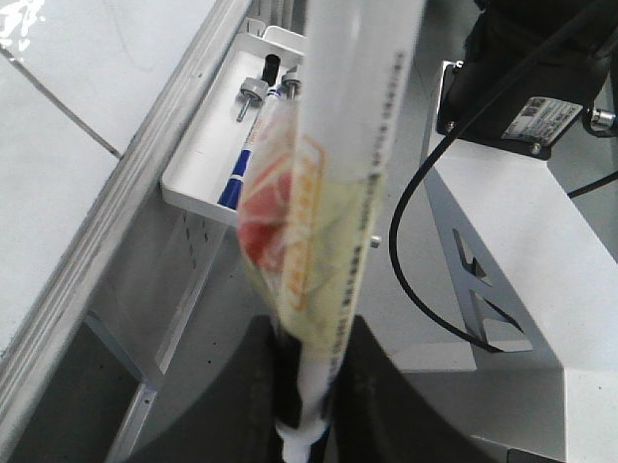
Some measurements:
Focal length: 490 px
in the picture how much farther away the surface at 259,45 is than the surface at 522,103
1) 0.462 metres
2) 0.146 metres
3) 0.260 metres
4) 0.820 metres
2
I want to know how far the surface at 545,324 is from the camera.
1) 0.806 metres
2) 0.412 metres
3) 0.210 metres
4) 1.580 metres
2
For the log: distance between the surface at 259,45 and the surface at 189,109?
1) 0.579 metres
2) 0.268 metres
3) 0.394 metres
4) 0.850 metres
2
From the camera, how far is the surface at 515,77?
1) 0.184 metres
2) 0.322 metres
2
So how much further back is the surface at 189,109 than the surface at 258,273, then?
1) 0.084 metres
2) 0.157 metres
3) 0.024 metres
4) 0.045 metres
2
